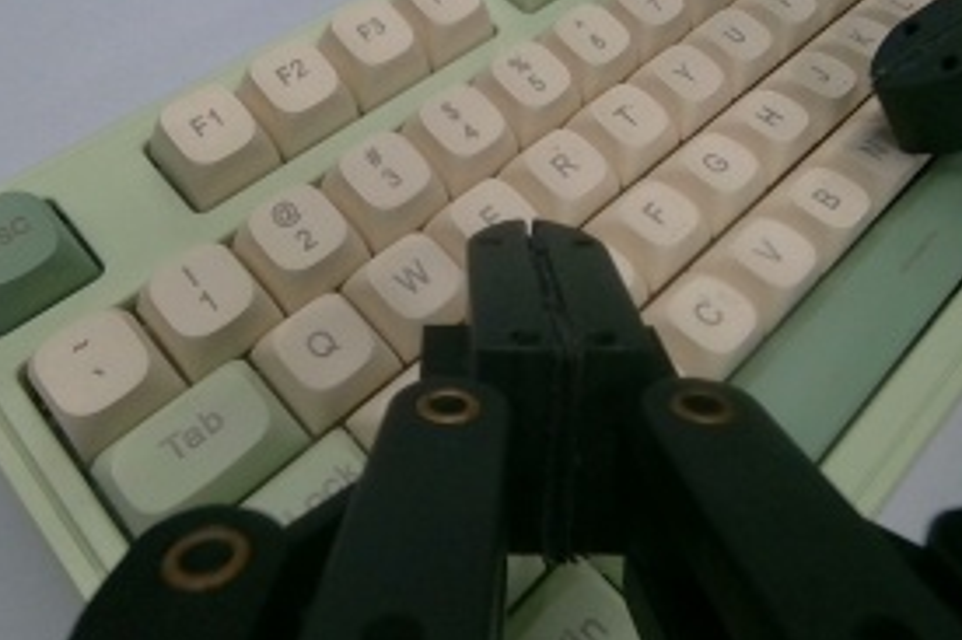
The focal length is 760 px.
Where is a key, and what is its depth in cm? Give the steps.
Location: (106, 379)
Edges: (65, 330), (133, 424)
Size in the image = sqrt((133 - 65)^2 + (424 - 330)^2) = 116 px
Real size: about 1.8 cm
Depth = focal length * real size / size in the image = 760 * 1.8 / 116 = 11.8 cm
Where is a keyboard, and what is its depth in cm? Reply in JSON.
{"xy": [599, 75], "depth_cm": 15.8}
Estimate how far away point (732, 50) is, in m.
0.165
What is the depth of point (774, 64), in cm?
17.1
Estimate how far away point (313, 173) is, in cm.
14.3
